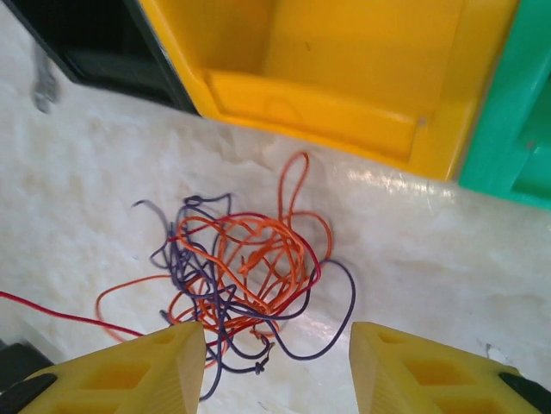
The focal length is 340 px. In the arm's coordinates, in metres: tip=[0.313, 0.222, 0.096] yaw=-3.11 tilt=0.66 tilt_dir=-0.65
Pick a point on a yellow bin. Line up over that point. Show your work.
Yellow bin: pixel (377, 79)
Where the gripper would land: (366, 274)
Offset right in the image: about 0.005 m
Offset up in the image: about 0.092 m
Image right, in the arm's axes = (cos(yaw), sin(yaw)) = (cos(-3.11), sin(-3.11)) = (-1.000, -0.032)
Image up, in the arm's axes = (-sin(yaw), cos(yaw)) = (0.032, -1.000)
Move = offset right * image right + offset up * image up = 0.005 * (-1.000, -0.032) + 0.092 * (0.032, -1.000) = (-0.002, -0.092) m
New position = tip + move = (0.313, 0.222) + (-0.002, -0.092) = (0.311, 0.130) m
Length of the move = sqrt((-0.002)^2 + (-0.092)^2) = 0.092 m
Already lined up (within 0.02 m)? 0.092 >= 0.02, so no
